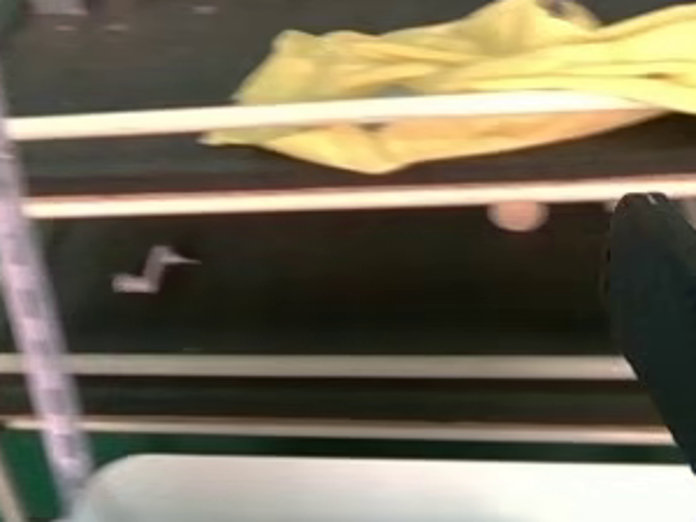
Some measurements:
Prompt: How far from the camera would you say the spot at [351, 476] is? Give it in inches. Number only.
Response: 32.2

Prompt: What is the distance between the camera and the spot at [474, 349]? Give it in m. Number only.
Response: 1.522

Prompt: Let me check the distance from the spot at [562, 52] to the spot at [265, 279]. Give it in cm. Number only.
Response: 64.0

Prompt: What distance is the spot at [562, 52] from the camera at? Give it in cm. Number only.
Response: 119.9

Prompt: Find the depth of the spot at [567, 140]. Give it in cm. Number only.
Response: 119.9

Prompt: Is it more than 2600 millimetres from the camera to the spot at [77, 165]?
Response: no

